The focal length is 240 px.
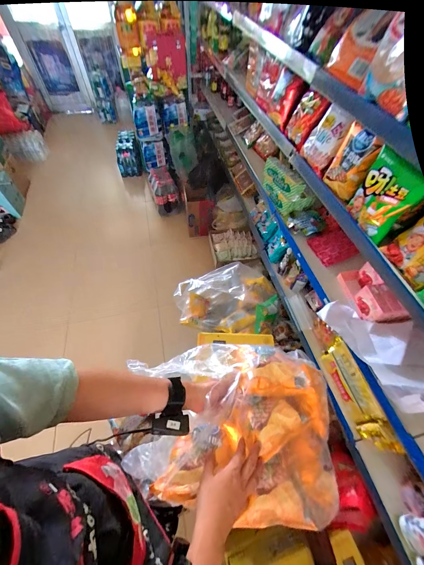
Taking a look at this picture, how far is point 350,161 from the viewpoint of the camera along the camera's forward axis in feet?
2.195

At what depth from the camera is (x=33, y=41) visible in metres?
1.179

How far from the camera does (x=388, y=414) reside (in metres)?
0.649

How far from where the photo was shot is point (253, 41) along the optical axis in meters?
1.373

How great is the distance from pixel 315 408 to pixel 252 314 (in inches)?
26.87

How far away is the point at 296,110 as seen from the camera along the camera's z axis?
938 mm

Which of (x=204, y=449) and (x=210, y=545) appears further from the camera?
(x=204, y=449)

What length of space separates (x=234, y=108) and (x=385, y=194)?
92.41 inches

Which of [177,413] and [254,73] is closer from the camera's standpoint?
[177,413]

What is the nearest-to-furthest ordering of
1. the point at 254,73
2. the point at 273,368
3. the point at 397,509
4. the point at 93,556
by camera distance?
the point at 93,556
the point at 273,368
the point at 397,509
the point at 254,73

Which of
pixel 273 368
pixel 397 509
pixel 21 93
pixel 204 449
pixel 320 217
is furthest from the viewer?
pixel 21 93

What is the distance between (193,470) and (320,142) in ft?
3.227

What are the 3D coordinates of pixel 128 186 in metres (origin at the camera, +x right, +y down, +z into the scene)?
(-0.832, -0.952, 2.335)

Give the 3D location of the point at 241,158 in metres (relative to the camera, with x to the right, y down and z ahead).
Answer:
(0.226, -0.957, 1.813)

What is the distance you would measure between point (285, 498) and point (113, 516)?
0.309m

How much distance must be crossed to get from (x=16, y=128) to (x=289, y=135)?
1947 millimetres

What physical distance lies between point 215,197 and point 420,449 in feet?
5.960

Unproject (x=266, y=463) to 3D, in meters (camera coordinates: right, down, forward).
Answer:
(0.112, 0.375, 0.488)

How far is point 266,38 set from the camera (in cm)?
123.8

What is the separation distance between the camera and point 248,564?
0.776 m

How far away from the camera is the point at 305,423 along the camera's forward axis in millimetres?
522

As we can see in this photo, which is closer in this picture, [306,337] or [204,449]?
[204,449]

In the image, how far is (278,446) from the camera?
1.633ft
